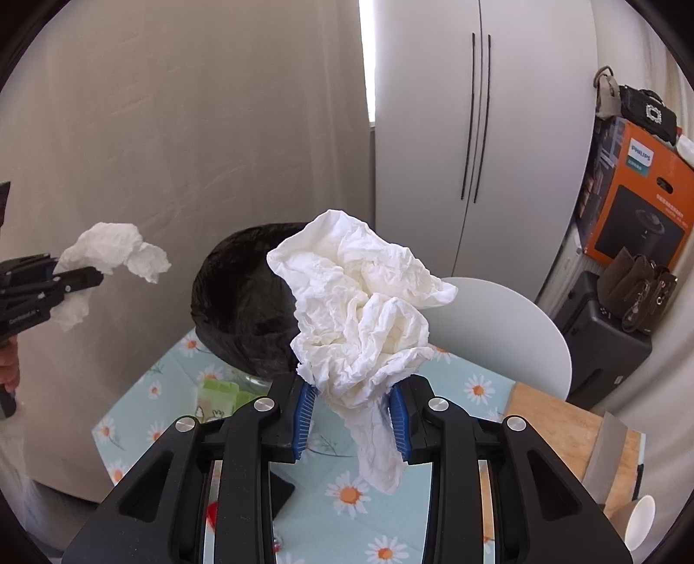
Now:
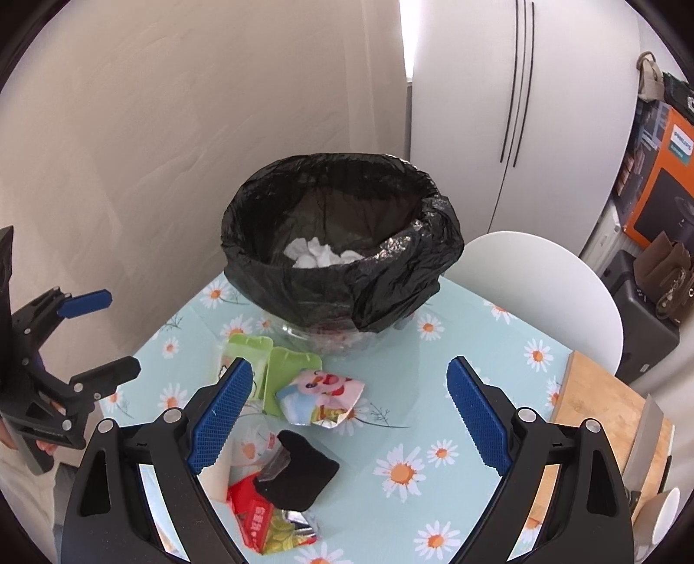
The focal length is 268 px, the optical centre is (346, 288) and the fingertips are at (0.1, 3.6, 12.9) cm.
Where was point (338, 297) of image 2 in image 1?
[276, 355]
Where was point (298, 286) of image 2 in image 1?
[247, 348]
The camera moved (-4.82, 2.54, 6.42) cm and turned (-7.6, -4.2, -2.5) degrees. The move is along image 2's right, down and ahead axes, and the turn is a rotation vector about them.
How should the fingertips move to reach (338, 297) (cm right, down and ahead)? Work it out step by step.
In image 1: (276, 355)
Lens distortion: too large to triangulate
Estimated depth ≈ 21.1 cm
Right of the camera = (x - centre x) × depth / focal length = (338 - 346) × 21.1 / 268 = -0.6 cm
Down from the camera = (y - centre y) × depth / focal length = (297 - 288) × 21.1 / 268 = 0.7 cm
From the fingertips = (right, down, depth) - fingertips = (-0.6, 0.7, 21.1) - (0.1, 3.6, 12.9) = (-0.7, -2.9, 8.2) cm
Would closing now pinch that exact spot? no
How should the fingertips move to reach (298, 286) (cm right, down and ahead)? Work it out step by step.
In image 1: (247, 348)
Lens distortion: too large to triangulate
Estimated depth ≈ 21.0 cm
Right of the camera = (x - centre x) × depth / focal length = (298 - 346) × 21.0 / 268 = -3.8 cm
Down from the camera = (y - centre y) × depth / focal length = (286 - 288) × 21.0 / 268 = -0.2 cm
From the fingertips = (right, down, depth) - fingertips = (-3.8, -0.2, 21.0) - (0.1, 3.6, 12.9) = (-3.9, -3.8, 8.1) cm
Would closing now pinch that exact spot? no
